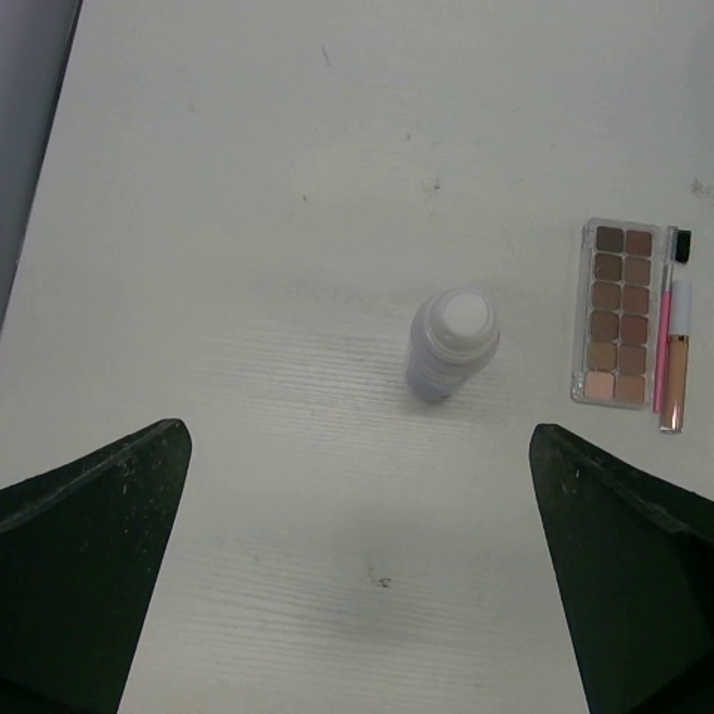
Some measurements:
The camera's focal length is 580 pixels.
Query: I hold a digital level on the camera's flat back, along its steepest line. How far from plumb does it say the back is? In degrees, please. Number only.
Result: 79
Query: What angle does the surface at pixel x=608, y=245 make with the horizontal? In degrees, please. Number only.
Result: 2
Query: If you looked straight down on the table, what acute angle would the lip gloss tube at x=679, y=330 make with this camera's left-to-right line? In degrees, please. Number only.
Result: 81
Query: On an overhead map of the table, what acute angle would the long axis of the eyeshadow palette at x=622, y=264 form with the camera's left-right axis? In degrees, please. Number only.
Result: 82
